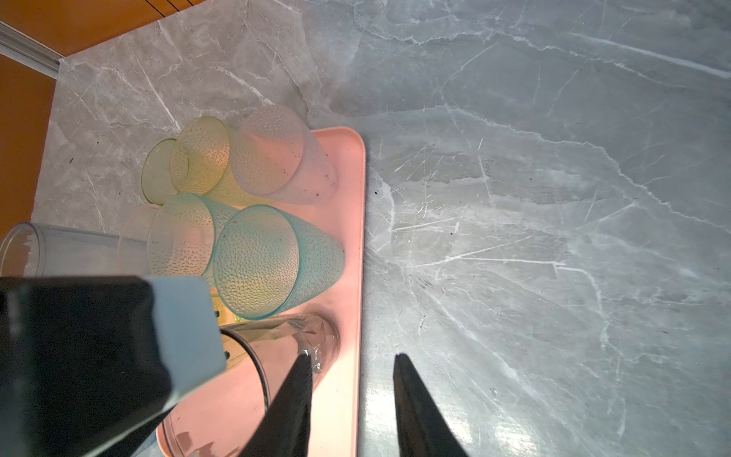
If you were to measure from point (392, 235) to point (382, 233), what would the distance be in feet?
0.038

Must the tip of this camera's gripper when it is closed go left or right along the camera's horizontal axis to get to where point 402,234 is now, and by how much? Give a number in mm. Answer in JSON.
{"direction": "right", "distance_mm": 48}

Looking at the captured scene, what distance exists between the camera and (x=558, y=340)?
0.729ft

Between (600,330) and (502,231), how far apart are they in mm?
104

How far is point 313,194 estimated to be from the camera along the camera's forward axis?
257 millimetres

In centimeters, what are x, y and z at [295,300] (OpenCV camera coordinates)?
(-4.5, 5.2, 18.6)

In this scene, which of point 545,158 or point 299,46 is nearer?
point 545,158

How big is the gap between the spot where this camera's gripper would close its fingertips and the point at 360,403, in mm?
212

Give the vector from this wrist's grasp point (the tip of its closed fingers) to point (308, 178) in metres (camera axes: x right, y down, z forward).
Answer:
(-0.044, -0.087, 0.132)

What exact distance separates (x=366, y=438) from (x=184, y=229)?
25.5 cm

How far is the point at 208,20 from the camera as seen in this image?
1.394 ft

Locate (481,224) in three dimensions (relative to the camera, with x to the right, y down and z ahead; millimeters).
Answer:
(123, 2, 254)

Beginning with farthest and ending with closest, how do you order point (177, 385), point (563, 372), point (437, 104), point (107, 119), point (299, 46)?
point (107, 119)
point (299, 46)
point (437, 104)
point (563, 372)
point (177, 385)

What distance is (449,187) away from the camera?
0.268 m

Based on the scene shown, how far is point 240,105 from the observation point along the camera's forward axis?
0.377 meters

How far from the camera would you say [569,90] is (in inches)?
9.65

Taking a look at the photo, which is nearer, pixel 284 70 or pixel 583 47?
pixel 583 47

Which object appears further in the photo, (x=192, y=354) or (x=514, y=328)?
(x=514, y=328)

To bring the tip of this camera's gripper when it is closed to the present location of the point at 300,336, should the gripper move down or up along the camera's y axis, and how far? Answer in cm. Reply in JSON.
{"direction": "down", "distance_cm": 3.8}

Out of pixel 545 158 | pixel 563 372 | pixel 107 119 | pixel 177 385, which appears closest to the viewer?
pixel 177 385

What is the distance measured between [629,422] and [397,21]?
42.6cm

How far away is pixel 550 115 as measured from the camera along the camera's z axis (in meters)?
0.247

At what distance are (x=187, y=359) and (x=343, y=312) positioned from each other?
0.225 metres

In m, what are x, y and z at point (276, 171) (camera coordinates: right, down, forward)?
(-0.068, -0.040, 0.216)

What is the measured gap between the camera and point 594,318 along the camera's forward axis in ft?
0.709

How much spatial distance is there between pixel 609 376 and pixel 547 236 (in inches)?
4.43

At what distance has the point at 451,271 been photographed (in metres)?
0.256
